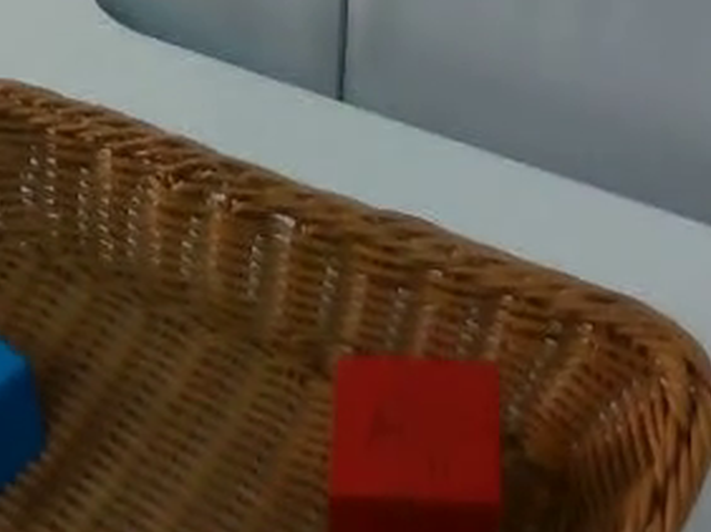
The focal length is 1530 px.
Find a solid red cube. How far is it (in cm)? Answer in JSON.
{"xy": [414, 457], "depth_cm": 44.3}
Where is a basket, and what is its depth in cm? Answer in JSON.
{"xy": [180, 288], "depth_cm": 53.7}
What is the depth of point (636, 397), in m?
0.465
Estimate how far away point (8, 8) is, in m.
0.651
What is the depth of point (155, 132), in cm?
51.9
